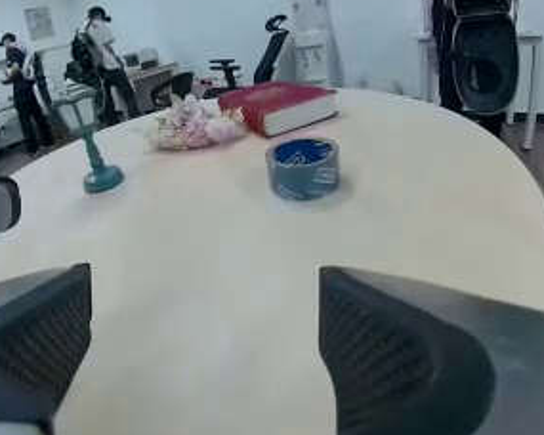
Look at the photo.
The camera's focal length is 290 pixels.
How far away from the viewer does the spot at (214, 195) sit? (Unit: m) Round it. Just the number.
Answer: 0.39
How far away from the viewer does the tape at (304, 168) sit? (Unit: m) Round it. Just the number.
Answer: 0.34
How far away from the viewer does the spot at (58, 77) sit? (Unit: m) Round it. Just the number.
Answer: 3.57
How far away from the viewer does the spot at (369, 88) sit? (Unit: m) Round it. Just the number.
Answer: 2.52
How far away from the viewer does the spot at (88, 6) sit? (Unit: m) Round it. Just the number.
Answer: 3.26
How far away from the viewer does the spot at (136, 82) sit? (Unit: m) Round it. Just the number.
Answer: 3.05
